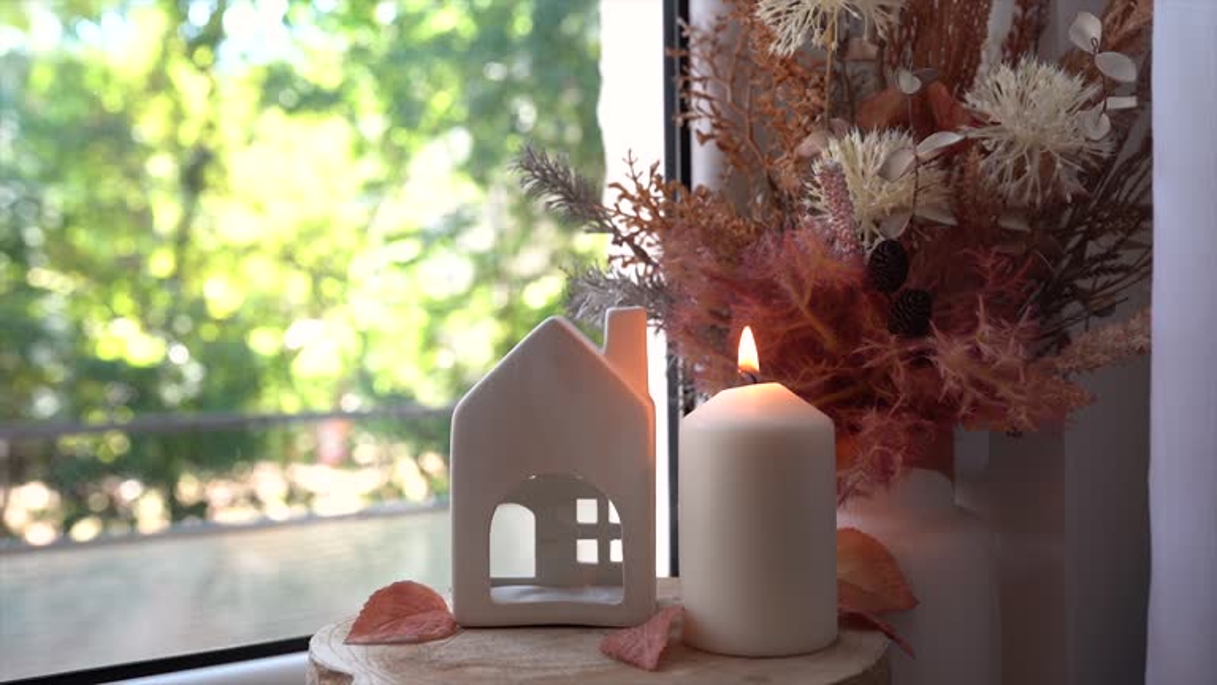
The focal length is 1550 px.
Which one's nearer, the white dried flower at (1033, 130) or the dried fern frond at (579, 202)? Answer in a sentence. Between the dried fern frond at (579, 202) and the white dried flower at (1033, 130), the nearer to the camera turns out to be the white dried flower.
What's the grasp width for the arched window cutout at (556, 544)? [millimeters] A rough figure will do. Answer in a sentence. The arched window cutout at (556, 544) measures 72 mm across.
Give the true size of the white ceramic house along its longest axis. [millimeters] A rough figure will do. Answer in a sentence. A ruler laid along the white ceramic house would read about 144 mm.
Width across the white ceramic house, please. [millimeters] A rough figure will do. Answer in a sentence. For the white ceramic house, the width is 99 mm.
